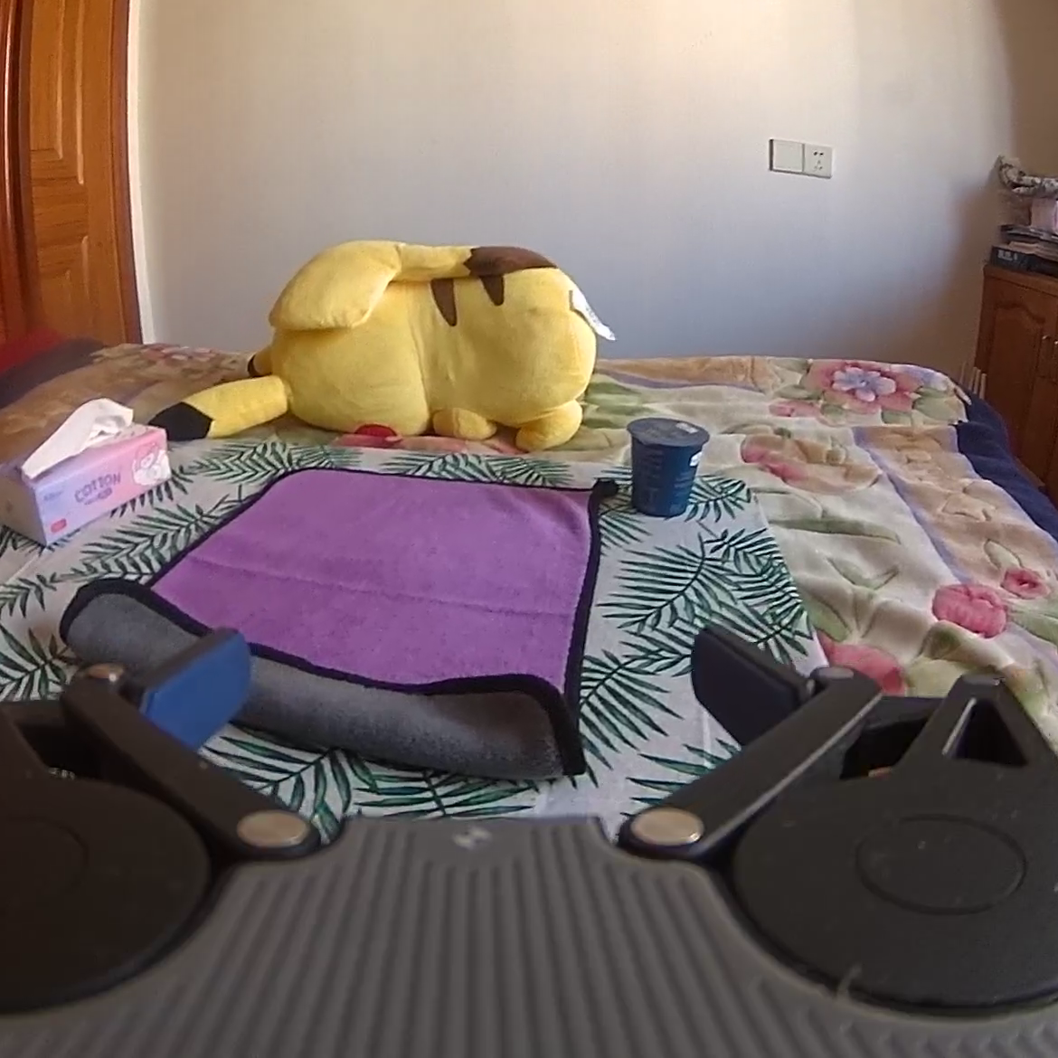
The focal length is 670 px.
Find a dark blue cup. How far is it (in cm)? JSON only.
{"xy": [663, 443], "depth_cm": 51.3}
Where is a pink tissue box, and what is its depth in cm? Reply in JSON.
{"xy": [51, 505], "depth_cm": 46.4}
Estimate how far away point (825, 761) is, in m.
0.07
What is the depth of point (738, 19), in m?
1.31
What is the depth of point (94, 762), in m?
0.07
